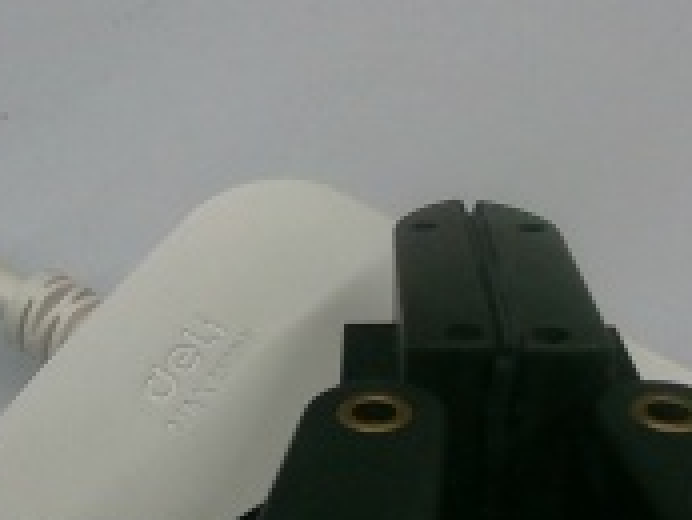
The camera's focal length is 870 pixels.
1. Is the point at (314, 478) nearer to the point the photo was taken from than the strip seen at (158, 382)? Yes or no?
Yes
